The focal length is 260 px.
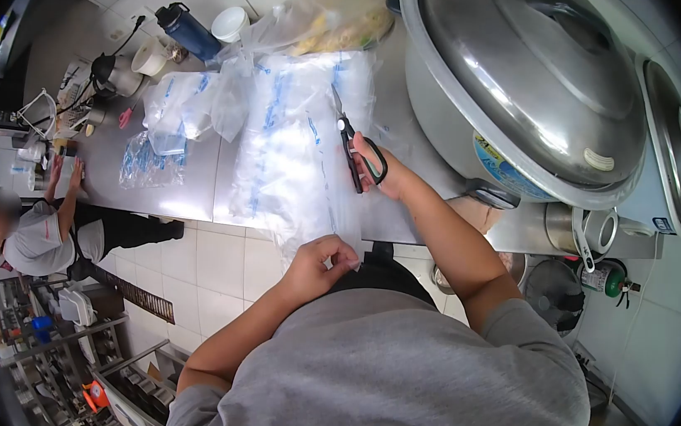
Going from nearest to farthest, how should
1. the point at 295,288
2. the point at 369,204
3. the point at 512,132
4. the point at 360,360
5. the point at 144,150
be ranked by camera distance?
the point at 360,360, the point at 512,132, the point at 295,288, the point at 369,204, the point at 144,150

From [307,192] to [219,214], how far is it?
24.5 cm

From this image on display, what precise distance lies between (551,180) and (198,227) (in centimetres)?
178.7

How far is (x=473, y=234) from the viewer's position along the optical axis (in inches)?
13.56

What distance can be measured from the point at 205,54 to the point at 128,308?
2428mm

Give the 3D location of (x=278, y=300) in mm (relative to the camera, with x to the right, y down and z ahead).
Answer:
(-86, 121, 332)

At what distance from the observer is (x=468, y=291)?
33.1 centimetres

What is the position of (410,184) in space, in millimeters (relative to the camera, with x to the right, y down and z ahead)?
(108, -44, 384)

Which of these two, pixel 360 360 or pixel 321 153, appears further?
pixel 321 153

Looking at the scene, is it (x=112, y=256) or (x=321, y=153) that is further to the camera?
(x=112, y=256)

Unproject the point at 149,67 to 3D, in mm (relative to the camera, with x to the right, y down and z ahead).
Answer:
(-628, -487, 557)

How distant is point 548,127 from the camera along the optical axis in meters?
0.178

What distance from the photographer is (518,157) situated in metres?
0.213

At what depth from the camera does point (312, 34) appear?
43.9 centimetres

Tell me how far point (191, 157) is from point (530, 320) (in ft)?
2.462

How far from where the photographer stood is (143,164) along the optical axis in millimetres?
600

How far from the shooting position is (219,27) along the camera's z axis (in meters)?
0.504

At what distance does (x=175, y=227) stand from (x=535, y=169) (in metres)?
1.849

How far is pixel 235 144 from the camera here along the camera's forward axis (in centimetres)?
55.1

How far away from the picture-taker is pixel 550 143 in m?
0.184

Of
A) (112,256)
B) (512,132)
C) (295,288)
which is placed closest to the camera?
(512,132)

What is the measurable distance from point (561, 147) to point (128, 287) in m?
2.786

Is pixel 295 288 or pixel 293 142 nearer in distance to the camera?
pixel 295 288
